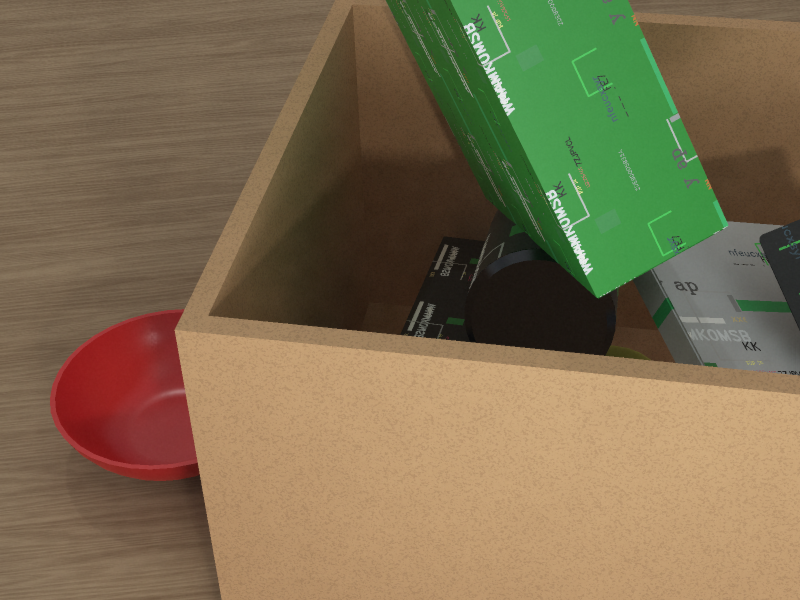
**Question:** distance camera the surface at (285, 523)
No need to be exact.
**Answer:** ~63cm.

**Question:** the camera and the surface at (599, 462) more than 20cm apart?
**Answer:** Yes.

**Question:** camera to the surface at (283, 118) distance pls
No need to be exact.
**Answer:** ~69cm.

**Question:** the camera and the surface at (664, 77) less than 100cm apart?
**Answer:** Yes.

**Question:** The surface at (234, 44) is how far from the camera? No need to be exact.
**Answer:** ~120cm.

